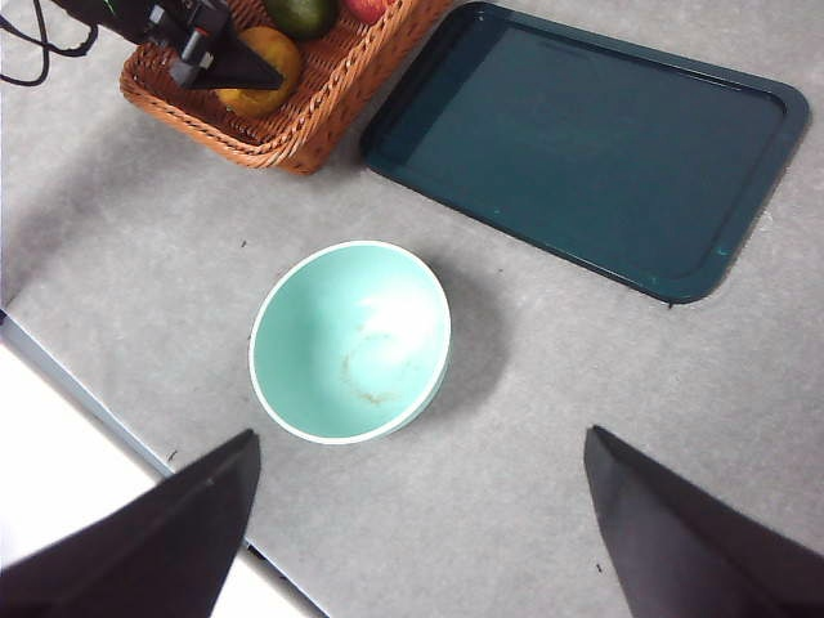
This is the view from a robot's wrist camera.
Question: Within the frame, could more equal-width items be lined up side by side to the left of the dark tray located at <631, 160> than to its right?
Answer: yes

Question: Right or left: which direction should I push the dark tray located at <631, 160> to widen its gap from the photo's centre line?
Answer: right

